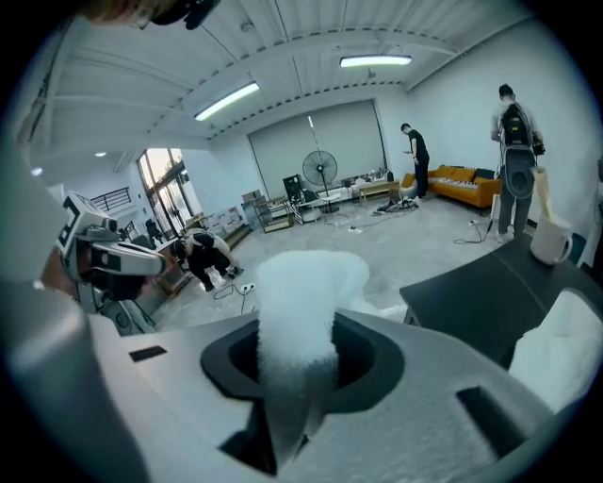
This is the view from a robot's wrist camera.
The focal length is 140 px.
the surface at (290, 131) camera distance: 3.32 m
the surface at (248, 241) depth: 3.19 m
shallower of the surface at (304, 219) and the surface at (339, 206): the surface at (304, 219)
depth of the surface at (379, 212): 2.42 m
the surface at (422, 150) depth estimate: 1.96 m
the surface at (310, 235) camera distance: 2.46 m
